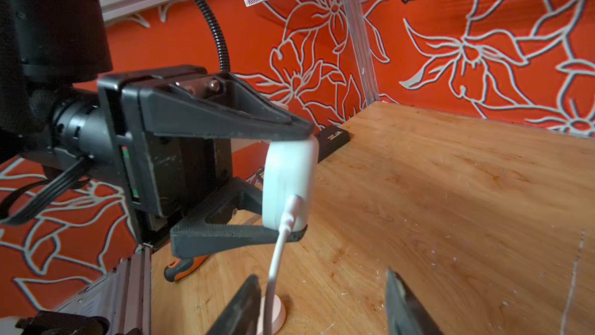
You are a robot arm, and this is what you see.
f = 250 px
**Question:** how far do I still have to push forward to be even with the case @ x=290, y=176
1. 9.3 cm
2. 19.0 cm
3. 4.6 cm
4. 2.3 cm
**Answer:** 3.

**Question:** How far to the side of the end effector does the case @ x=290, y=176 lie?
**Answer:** 1.8 cm to the left

